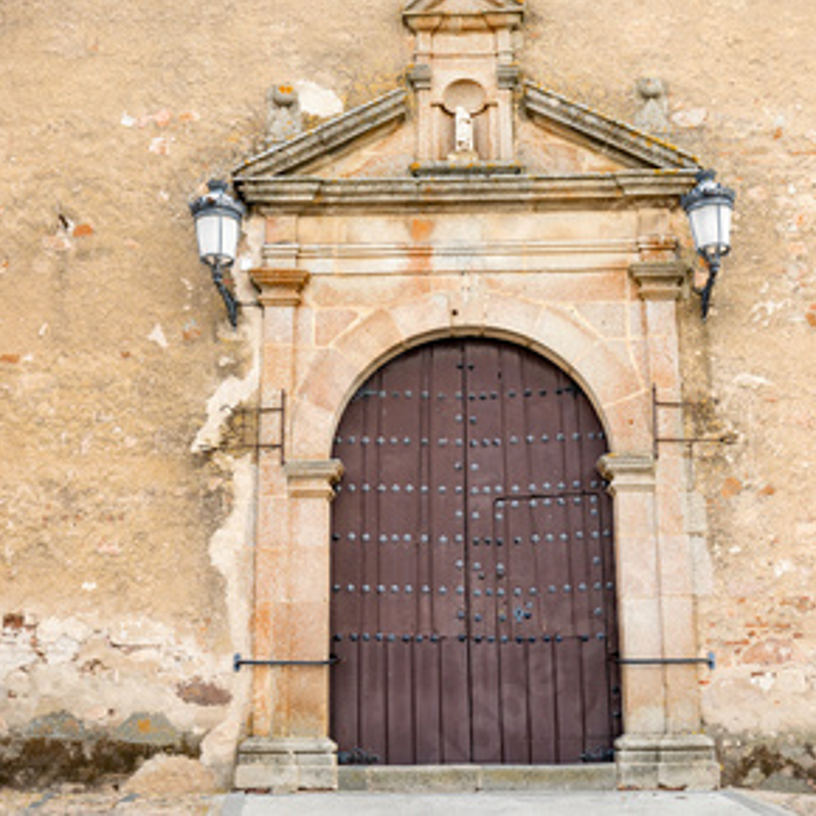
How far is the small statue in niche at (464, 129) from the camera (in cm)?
718.4
